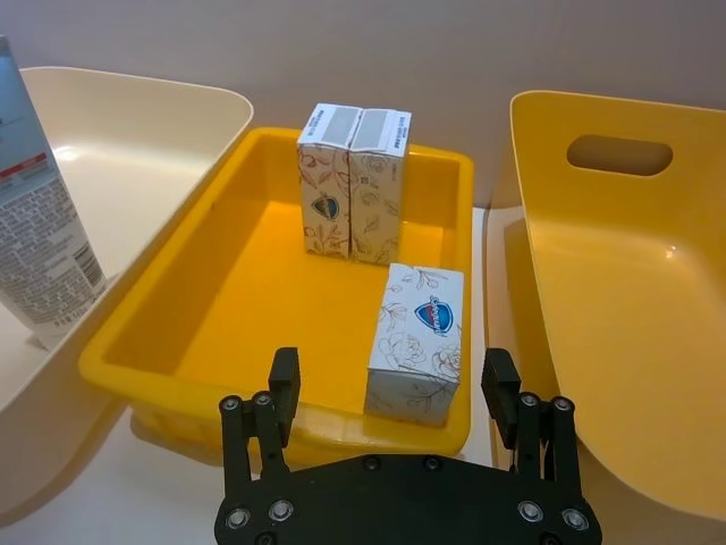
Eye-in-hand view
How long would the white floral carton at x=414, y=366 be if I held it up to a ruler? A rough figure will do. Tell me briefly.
Best guess, 68 millimetres.

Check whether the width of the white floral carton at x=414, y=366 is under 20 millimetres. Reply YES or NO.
NO.

